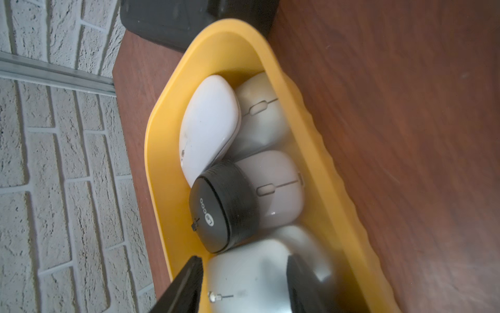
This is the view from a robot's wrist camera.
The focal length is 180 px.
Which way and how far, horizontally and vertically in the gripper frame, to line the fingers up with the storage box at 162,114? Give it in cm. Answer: 7.8 centimetres left, then 5.1 centimetres up.
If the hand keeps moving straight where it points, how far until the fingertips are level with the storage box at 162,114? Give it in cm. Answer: Roughly 10.1 centimetres.
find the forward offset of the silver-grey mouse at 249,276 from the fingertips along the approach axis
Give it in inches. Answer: Roughly 0.4 inches.
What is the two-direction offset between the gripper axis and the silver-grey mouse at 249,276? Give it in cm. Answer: 0.2 centimetres right, then 2.8 centimetres down.
